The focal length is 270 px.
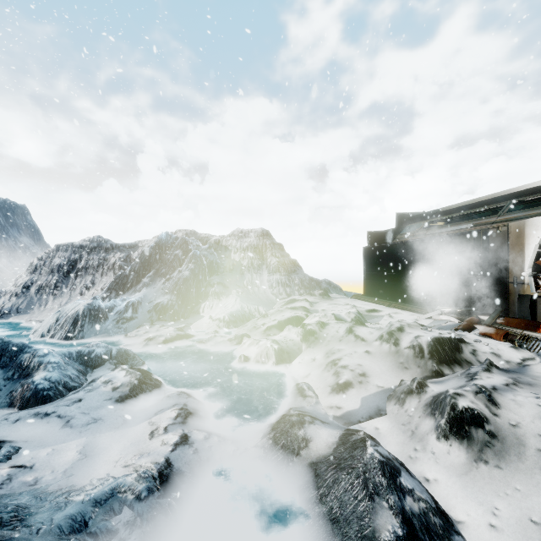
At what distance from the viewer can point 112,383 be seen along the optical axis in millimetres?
5930

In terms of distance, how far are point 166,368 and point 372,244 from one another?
39.7ft

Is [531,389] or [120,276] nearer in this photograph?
[531,389]

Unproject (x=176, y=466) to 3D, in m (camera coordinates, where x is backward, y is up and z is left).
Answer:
(-3.68, -2.66, 1.28)

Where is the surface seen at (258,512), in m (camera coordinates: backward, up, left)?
(-3.31, -2.97, 0.15)

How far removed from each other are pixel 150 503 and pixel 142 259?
15675 mm

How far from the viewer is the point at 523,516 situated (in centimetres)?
269

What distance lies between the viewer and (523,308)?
281 inches

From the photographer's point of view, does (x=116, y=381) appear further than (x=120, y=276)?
No

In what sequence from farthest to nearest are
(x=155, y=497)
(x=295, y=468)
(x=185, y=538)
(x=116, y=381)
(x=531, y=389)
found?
(x=116, y=381) → (x=531, y=389) → (x=295, y=468) → (x=155, y=497) → (x=185, y=538)

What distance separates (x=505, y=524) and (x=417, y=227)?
1154 centimetres

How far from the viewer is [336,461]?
3.45 metres

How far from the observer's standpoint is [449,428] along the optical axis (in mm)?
3660

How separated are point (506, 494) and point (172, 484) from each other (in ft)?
12.5

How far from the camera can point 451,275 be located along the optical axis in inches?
373

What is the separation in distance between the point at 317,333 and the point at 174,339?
537 cm

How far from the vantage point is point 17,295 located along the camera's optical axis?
16.5m

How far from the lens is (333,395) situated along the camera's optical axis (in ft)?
17.6

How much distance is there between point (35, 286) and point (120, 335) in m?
10.9

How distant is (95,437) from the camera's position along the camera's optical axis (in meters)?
4.40

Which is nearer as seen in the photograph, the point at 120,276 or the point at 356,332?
the point at 356,332

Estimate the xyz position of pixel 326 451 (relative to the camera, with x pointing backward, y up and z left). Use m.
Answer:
(-3.78, -2.53, -0.79)

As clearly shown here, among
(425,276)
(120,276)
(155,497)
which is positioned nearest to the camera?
(155,497)
